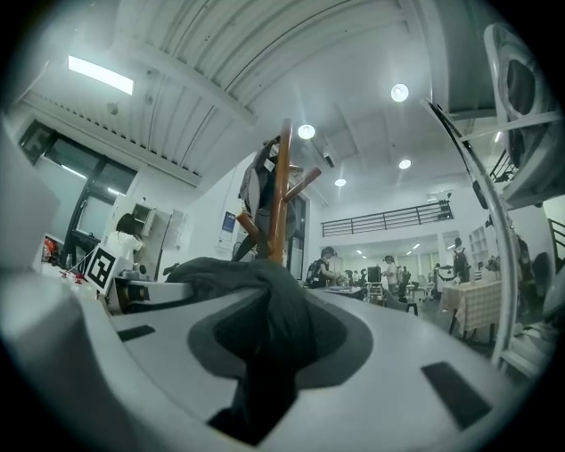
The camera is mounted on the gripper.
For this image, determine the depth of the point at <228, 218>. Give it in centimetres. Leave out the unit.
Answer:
305.1
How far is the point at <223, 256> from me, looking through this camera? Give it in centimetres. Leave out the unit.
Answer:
283.2
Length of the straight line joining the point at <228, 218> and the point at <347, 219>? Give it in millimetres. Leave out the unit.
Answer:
4694
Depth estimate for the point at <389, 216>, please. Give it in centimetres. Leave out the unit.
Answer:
432.7
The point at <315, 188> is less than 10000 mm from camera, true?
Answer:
Yep
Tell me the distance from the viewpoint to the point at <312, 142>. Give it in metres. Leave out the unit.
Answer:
3.903
